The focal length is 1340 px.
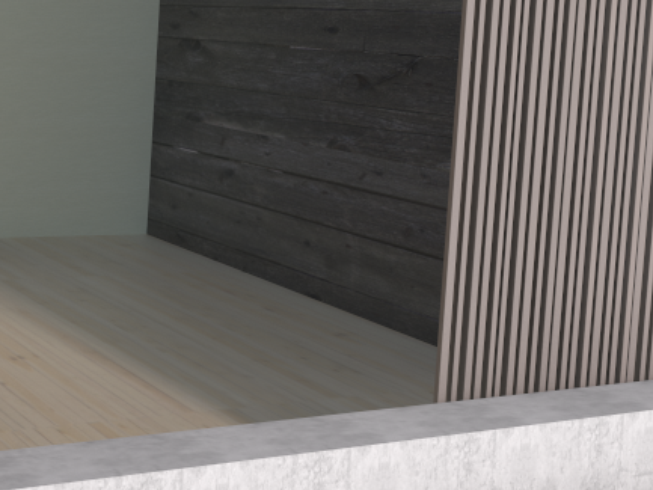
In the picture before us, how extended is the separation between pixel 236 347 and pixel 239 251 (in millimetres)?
1353

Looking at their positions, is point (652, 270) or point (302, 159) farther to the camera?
point (302, 159)

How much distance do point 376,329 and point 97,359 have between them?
108 cm

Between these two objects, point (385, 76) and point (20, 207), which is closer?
point (385, 76)

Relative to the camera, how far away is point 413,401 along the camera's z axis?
374cm

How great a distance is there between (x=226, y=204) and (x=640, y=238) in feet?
9.24

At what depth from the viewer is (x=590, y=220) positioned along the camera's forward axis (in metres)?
2.96

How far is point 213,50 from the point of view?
568 centimetres

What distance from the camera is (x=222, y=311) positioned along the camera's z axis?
4.72 meters

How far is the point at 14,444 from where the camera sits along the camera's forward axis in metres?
3.13

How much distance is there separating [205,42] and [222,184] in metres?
0.63

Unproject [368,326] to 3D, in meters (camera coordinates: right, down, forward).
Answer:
(0.14, 0.28, 4.65)

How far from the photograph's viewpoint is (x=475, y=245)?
2778 millimetres

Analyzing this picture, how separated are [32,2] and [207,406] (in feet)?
9.40

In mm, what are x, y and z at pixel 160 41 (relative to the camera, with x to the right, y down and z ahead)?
(-768, -941, 6115)

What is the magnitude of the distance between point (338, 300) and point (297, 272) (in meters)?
0.30

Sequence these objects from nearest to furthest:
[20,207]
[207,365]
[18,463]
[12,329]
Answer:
[18,463], [207,365], [12,329], [20,207]

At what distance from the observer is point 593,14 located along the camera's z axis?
9.32ft

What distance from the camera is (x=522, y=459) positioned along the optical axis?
2.65 m

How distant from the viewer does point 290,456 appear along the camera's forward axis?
2.36 meters

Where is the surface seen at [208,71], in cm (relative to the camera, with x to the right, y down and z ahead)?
(-51, -75, 572)

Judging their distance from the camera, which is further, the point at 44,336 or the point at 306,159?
the point at 306,159

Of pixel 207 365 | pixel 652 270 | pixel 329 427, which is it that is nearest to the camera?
pixel 329 427
